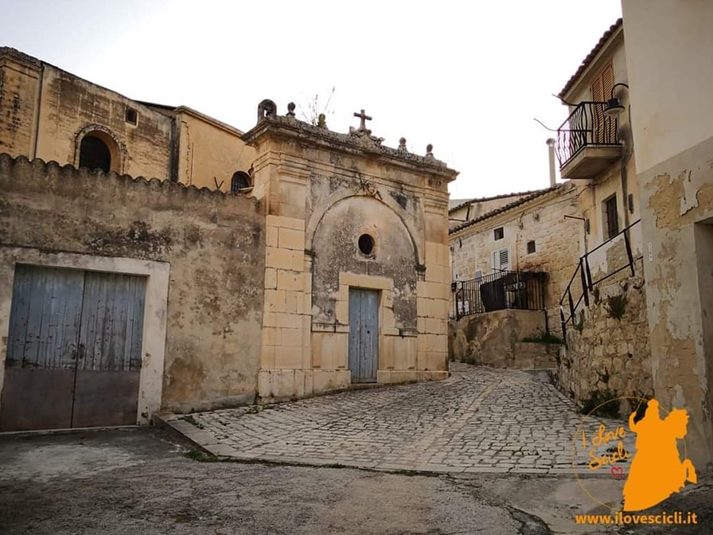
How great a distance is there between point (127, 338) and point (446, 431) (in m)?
5.55

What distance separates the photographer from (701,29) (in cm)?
534

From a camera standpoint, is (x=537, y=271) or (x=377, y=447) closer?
(x=377, y=447)

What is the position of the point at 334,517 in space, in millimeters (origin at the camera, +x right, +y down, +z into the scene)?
(-174, 1992, 4572)

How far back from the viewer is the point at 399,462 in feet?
21.4

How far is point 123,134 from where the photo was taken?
16108 mm

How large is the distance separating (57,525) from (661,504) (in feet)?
15.2

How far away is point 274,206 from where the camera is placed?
38.4ft

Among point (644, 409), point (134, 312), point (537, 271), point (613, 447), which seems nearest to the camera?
point (613, 447)

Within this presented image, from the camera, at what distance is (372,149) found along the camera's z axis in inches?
519

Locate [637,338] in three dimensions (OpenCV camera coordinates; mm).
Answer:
(4158, 1055, 8474)

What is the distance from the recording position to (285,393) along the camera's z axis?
11189 millimetres

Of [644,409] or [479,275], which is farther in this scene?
[479,275]

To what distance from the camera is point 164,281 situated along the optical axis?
10.1m

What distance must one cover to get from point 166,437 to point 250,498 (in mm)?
4180

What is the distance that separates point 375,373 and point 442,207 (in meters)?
4.59

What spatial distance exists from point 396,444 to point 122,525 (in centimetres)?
385

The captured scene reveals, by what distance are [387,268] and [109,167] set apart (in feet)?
28.2

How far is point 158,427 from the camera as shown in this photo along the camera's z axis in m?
9.58

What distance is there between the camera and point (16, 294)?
887cm

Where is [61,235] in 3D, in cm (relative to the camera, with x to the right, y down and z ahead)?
(-477, -52, 926)

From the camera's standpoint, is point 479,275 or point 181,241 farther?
point 479,275

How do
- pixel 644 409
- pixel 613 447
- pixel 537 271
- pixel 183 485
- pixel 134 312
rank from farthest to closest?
1. pixel 537 271
2. pixel 134 312
3. pixel 644 409
4. pixel 613 447
5. pixel 183 485
